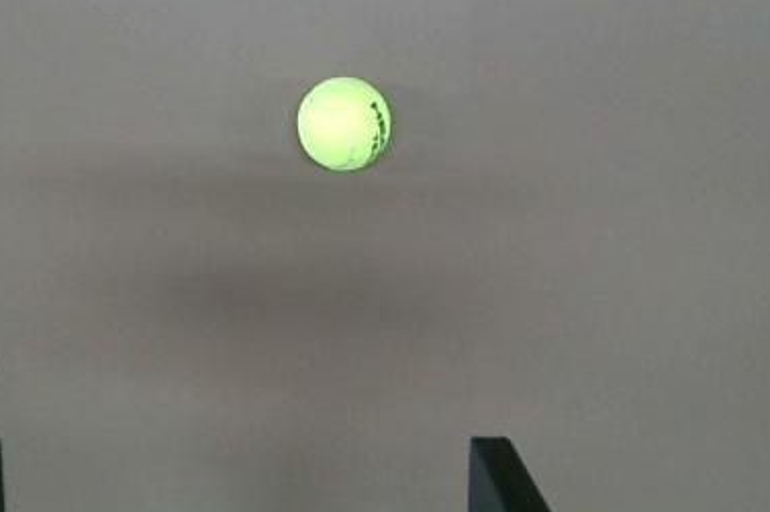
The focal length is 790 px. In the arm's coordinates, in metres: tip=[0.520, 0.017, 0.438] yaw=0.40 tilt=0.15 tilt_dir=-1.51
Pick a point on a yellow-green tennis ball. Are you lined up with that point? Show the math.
Yellow-green tennis ball: pixel (344, 121)
Going straight down, the gripper lands at: (302, 107)
Error right in the image ≈ 0.029 m
Error up in the image ≈ -0.007 m
Image right, in the arm's axes = (cos(yaw), sin(yaw)) = (cos(0.40), sin(0.40)) = (0.921, 0.389)
Image up, in the arm's axes = (-sin(yaw), cos(yaw)) = (-0.389, 0.921)
Move = error right × image right + error up × image up = 0.029 × (0.921, 0.389) + (-0.007) × (-0.389, 0.921) = (0.029, 0.005) m
Target = tip + move = (0.520, 0.017) + (0.029, 0.005) = (0.549, 0.022) m
Length of the move = √(0.029² + 0.005²) = 0.029 m
Lined up (within 0.02 m)? 0.029 ≥ 0.02, so no
